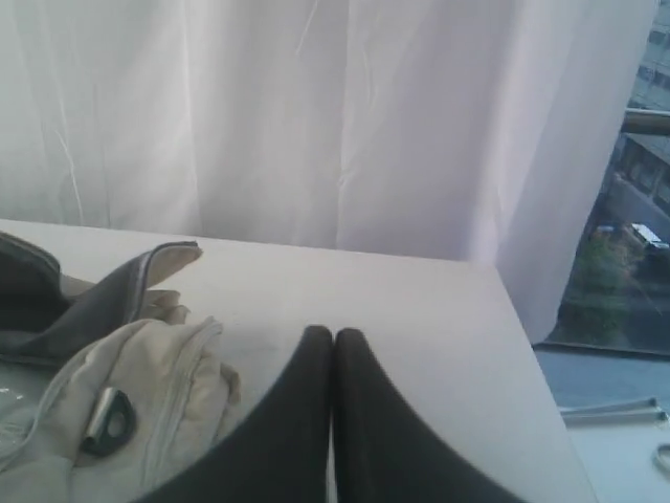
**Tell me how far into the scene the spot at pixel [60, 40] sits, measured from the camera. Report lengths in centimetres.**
77.5 cm.

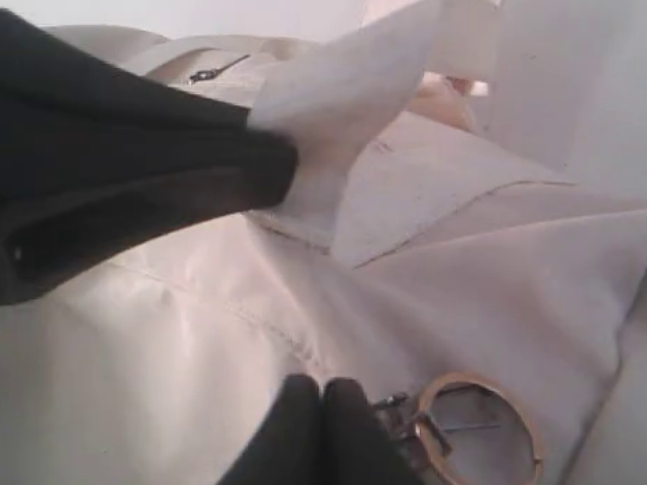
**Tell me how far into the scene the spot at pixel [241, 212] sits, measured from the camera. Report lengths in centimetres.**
16.4 cm.

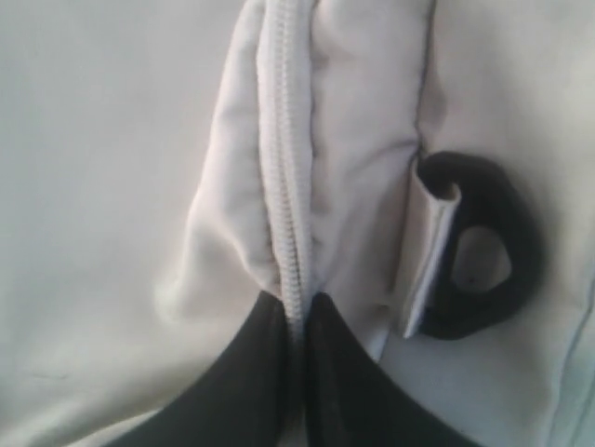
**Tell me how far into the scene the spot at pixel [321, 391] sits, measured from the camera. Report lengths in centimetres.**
7.5 cm.

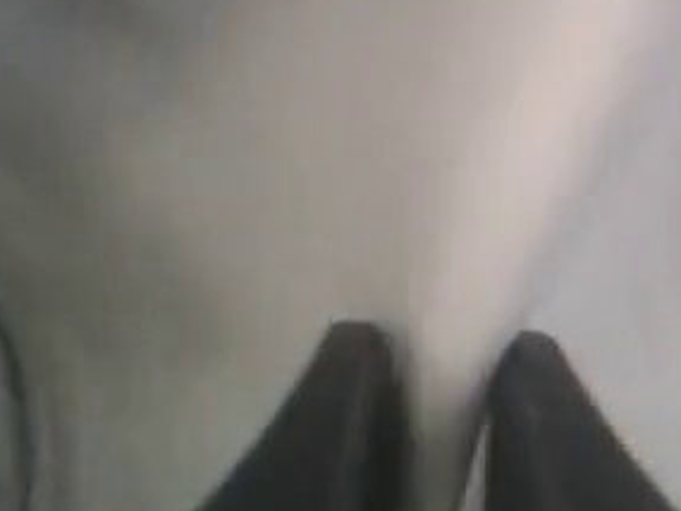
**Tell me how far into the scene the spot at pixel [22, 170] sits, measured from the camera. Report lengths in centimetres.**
14.8 cm.

